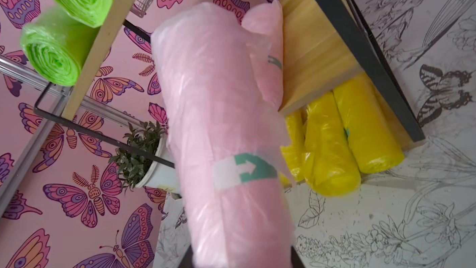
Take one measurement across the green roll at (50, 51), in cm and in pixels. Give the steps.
Physical span ≈ 6.2 cm
Edge pixels: (38, 73), (70, 17)
Span in the image = sqrt((70 - 38)^2 + (73 - 17)^2) = 64 px
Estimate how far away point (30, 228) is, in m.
0.573
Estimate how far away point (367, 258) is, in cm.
28.3
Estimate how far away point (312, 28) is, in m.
0.258
